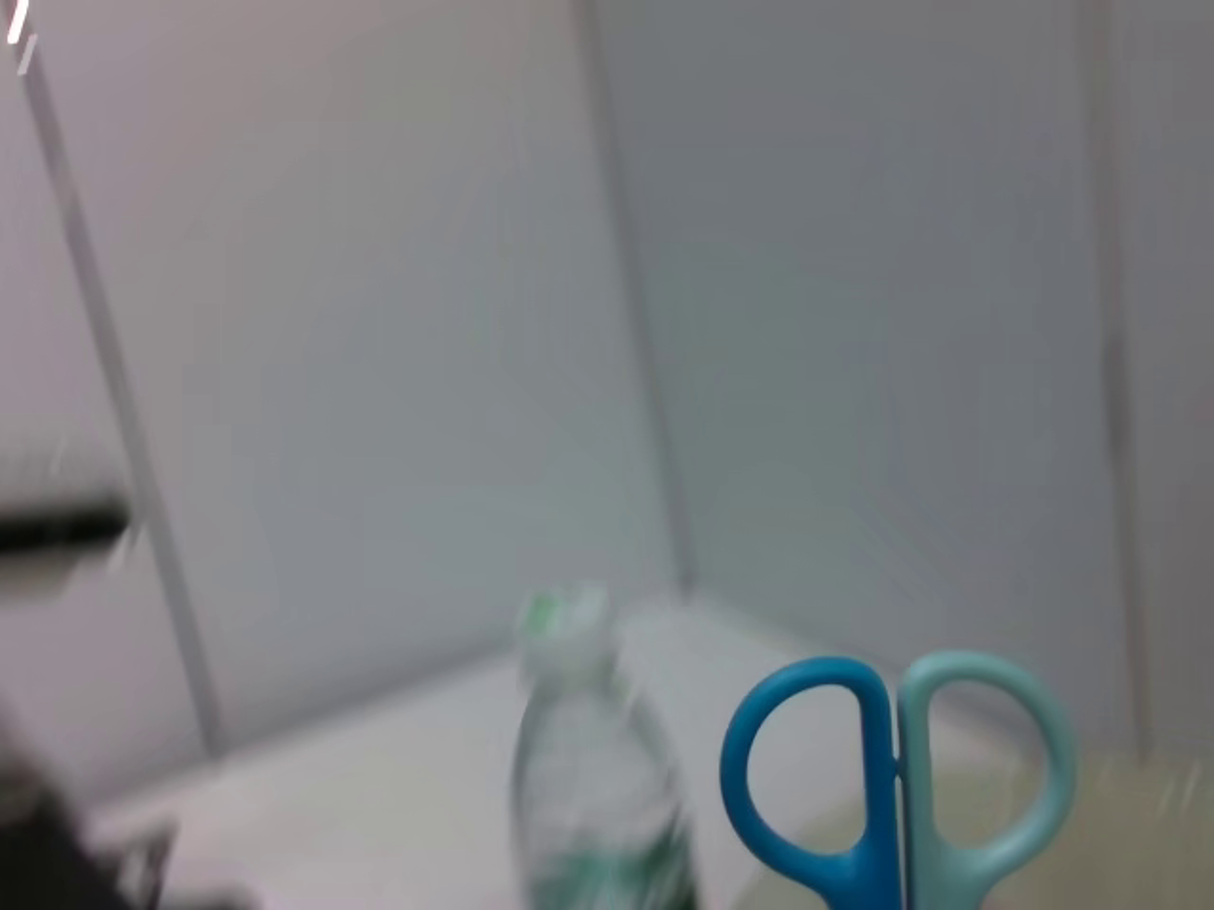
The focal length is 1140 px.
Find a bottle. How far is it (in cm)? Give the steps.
Position in the image: (600, 819)
Edges: (514, 762), (665, 745)
Apparent span = sqrt((665 - 514)**2 + (762 - 745)**2) = 152 px
Physical span ~ 5.2 cm
Distance = focal length * physical span / apparent span = 1140 * 5.2 / 152 = 39.0 cm
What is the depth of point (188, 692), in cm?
77.0
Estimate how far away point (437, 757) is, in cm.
72.1
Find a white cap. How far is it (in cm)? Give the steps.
Position in the image: (566, 624)
Edges: (518, 637), (614, 623)
Apparent span = sqrt((614 - 518)**2 + (637 - 623)**2) = 97 px
Physical span ~ 3.2 cm
Distance = focal length * physical span / apparent span = 1140 * 3.2 / 97 = 37.6 cm
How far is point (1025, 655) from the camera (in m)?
0.578
